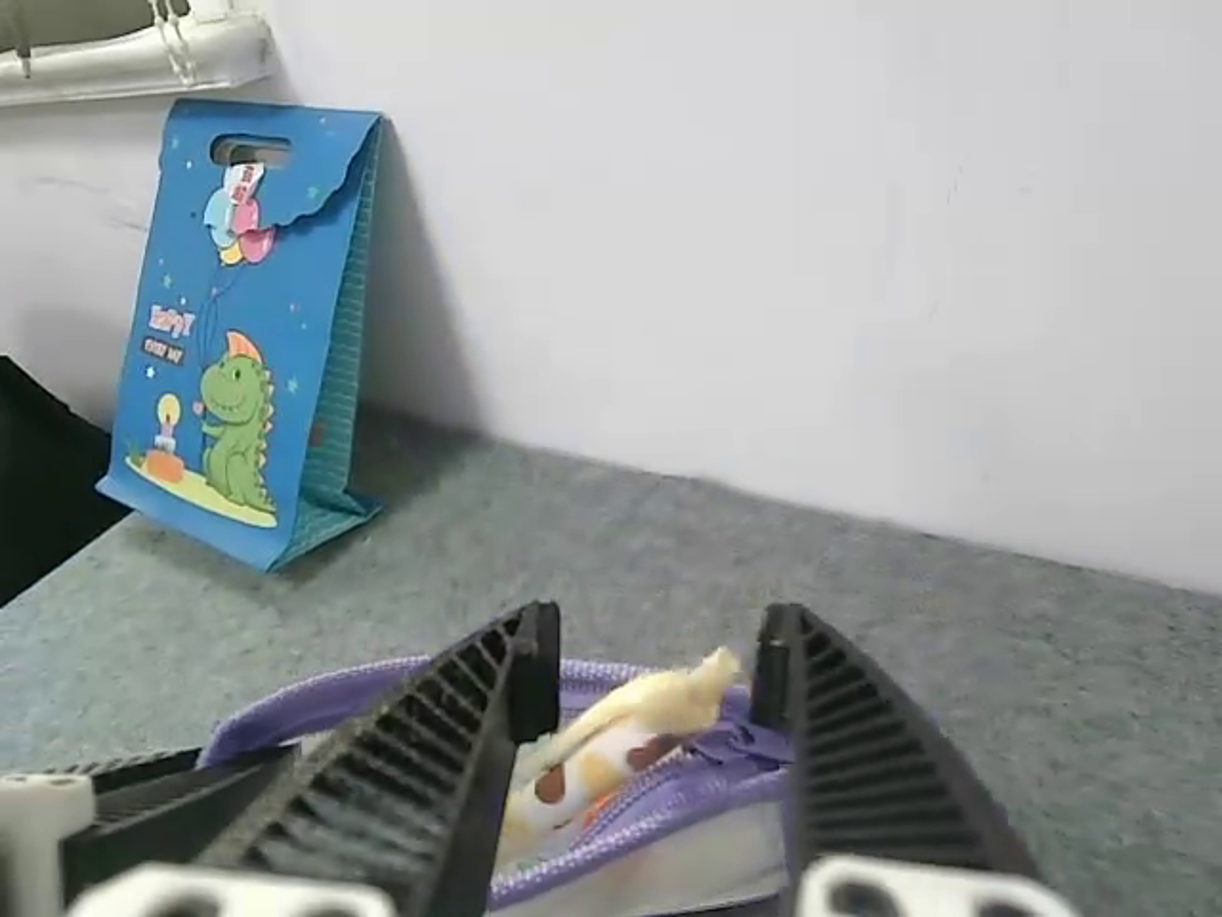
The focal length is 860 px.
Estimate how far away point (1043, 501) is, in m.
0.407
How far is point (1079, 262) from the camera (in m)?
0.340
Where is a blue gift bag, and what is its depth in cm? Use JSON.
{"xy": [251, 325], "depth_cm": 51.9}
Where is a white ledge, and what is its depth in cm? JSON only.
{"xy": [117, 48], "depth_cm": 52.1}
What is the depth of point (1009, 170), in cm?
33.6
